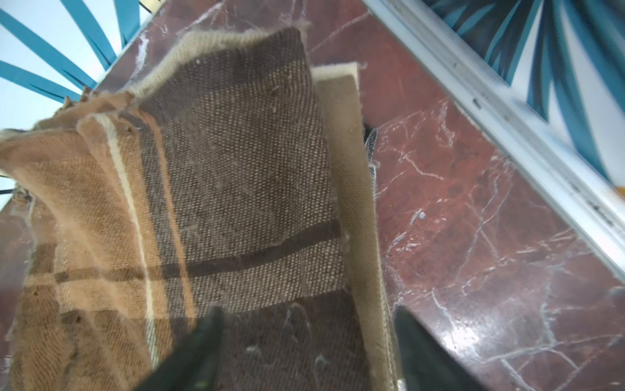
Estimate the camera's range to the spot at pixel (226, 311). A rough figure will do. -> 0.12 metres
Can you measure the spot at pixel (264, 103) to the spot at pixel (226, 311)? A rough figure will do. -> 0.11 metres
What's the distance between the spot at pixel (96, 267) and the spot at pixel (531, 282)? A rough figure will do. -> 0.31 metres
